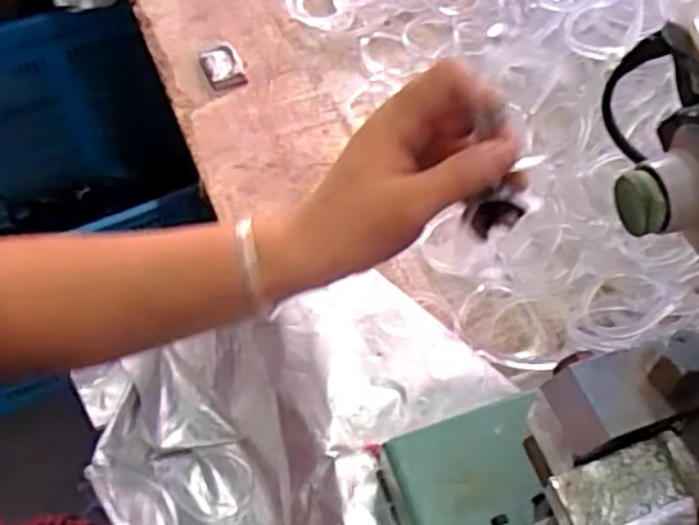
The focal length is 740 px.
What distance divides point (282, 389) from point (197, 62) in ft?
1.091

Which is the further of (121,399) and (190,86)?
(190,86)

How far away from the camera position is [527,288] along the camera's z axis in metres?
0.505

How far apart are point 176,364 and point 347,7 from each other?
356 mm

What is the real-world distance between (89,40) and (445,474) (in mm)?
1148

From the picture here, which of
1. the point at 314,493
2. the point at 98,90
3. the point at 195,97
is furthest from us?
the point at 98,90

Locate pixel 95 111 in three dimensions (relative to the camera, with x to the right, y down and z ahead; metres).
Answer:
(-0.472, -0.282, 1.436)

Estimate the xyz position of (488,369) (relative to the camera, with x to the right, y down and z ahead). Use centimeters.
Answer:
(9.0, 7.0, 47.4)

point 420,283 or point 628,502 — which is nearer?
point 628,502

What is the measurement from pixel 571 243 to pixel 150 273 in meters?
0.279

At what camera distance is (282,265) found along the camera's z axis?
38.3cm

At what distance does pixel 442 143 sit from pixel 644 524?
223 millimetres

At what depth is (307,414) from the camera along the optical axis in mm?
452

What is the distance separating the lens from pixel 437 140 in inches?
15.44

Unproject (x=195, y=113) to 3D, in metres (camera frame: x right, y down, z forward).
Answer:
(-0.125, -0.121, 0.621)

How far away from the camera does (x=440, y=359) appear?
469mm

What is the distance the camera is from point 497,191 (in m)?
0.387

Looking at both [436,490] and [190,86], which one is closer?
[436,490]

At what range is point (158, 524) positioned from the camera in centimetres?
51.6

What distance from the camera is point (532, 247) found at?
0.516 metres

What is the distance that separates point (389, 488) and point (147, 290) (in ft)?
0.591

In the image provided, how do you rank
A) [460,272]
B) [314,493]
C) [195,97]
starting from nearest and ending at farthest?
[314,493] < [460,272] < [195,97]

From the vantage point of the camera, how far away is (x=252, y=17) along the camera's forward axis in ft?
2.286
